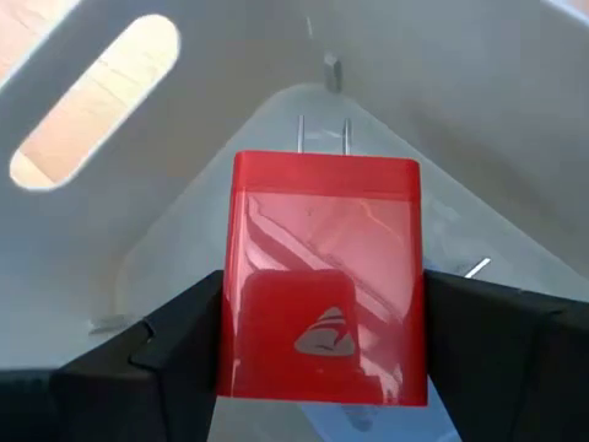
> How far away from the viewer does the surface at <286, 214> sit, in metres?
Roughly 0.090 m
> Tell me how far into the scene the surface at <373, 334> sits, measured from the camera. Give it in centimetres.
Roughly 8.5 cm
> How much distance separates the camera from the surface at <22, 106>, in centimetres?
Roughly 8.4 cm
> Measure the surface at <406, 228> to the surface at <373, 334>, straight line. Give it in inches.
Roughly 1.0 in
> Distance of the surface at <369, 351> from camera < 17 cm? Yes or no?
Yes
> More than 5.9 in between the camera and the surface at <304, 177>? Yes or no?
No
